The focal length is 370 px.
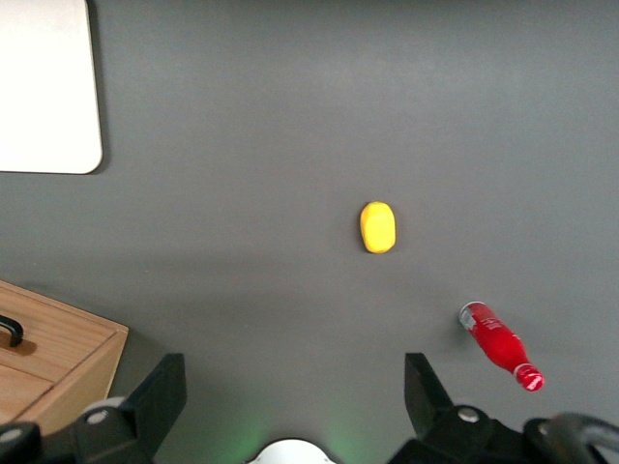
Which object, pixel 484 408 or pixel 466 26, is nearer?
pixel 466 26

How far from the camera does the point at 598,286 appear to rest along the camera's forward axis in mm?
620

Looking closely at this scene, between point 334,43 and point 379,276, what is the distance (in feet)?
1.19

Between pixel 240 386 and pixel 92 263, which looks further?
pixel 240 386

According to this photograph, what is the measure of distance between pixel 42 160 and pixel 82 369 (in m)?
0.32

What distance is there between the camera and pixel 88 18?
52.2 cm

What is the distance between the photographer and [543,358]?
0.65m

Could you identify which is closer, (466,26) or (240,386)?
(466,26)

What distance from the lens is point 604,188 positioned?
58.2 cm

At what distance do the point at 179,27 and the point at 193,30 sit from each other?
0.068 ft

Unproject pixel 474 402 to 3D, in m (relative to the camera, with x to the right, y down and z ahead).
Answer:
(0.290, 0.310, 0.671)

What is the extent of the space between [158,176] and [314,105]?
0.864 ft

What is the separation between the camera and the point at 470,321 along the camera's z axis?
1.950 ft

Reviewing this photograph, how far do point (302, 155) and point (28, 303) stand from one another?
1.619ft

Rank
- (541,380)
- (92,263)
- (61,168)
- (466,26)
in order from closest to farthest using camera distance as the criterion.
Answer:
(541,380) < (466,26) < (61,168) < (92,263)

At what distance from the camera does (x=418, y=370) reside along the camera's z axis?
5.00 inches

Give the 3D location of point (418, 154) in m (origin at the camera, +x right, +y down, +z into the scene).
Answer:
(0.159, -0.119, 0.568)

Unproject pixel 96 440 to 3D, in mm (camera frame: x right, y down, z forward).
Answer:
(-51, 49, 87)

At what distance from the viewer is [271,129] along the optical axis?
0.56m

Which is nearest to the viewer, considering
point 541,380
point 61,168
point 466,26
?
point 541,380

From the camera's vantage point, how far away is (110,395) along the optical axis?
0.66m

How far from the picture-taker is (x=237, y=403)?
2.193ft

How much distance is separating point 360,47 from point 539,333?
1.831 feet
